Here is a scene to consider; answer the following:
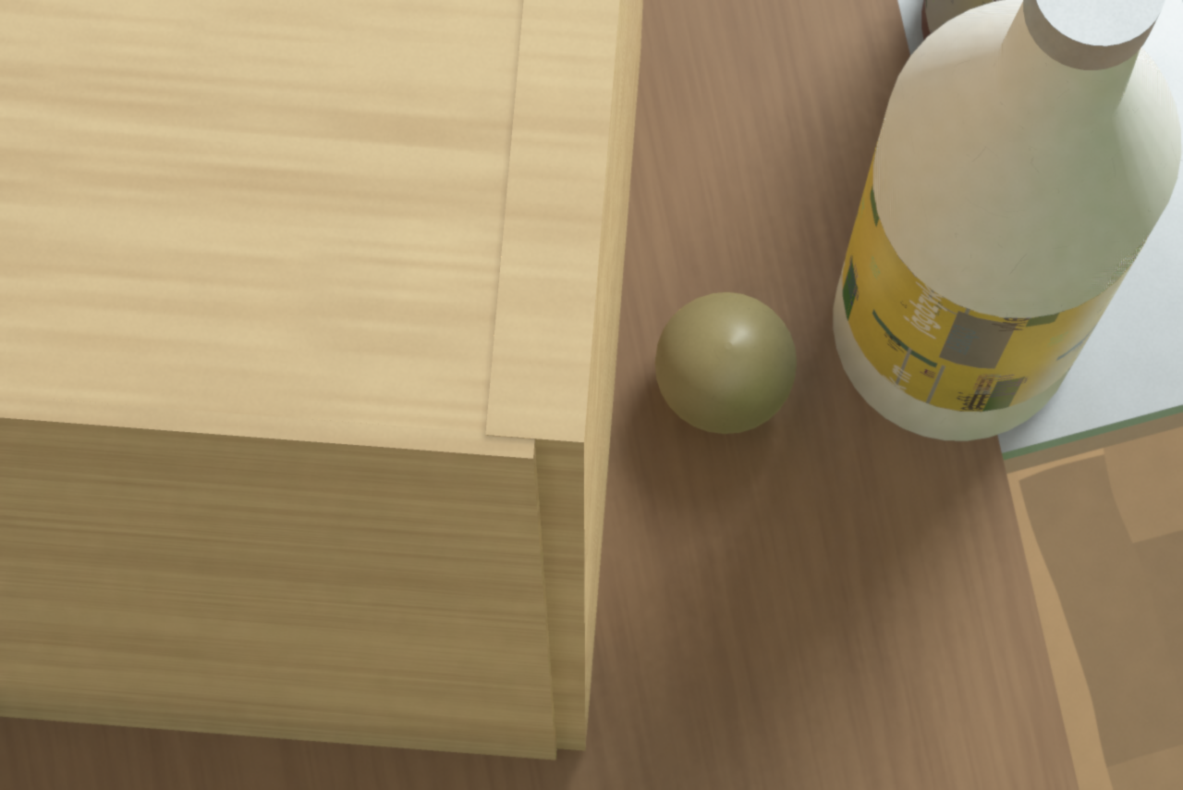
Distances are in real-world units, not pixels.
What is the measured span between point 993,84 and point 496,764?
0.299 metres

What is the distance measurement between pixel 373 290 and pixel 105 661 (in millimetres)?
309

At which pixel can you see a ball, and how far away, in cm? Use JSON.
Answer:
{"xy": [725, 363], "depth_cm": 99.1}

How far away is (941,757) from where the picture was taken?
39.65 inches

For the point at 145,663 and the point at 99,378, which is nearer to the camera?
the point at 99,378

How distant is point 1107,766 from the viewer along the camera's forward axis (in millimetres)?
1625

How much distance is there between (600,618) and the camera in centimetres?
101.7

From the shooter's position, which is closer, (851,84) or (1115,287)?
(1115,287)

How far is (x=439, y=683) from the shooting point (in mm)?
868

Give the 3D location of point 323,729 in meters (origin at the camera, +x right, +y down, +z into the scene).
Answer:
(-0.078, 0.098, 0.979)

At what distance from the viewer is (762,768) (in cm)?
100.6

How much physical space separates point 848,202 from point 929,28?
0.059 m

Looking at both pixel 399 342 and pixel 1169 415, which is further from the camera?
pixel 1169 415

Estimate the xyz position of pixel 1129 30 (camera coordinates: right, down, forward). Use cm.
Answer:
(11.9, -8.1, 74.2)

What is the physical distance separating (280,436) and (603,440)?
0.969 feet

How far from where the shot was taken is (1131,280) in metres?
1.042

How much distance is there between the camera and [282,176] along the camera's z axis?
0.600m

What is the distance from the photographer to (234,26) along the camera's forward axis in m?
0.607
